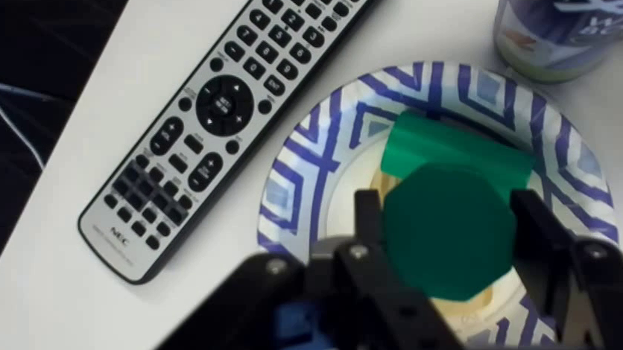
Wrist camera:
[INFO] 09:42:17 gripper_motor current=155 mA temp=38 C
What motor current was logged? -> The logged motor current was 155 mA.
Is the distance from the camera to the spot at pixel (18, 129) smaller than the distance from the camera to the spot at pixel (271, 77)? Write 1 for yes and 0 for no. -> 0
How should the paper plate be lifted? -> Keep it level, supported from below.
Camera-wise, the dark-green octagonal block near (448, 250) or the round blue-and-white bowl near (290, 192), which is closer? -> The dark-green octagonal block
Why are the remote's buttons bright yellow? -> They aren't yellow; the remote's buttons are dark.
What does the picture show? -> A black gripper holds a green octagonal object over a patterned paper plate, with a remote control and part of a can or cup nearby on a white table.
